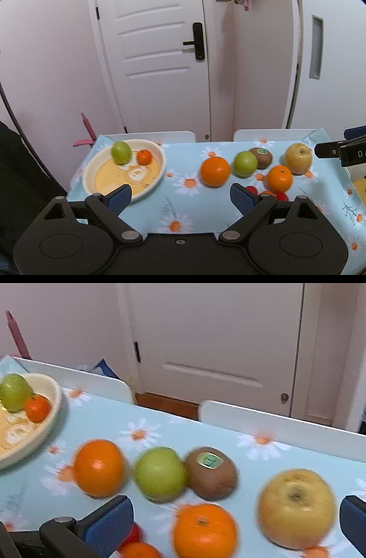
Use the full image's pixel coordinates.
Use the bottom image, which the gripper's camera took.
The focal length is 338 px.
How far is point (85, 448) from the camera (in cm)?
33.1
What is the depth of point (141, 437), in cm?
41.2
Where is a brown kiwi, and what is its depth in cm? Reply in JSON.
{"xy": [211, 473], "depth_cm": 32.6}
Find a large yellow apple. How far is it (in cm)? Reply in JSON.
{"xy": [296, 508], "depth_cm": 27.1}
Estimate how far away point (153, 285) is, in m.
1.34
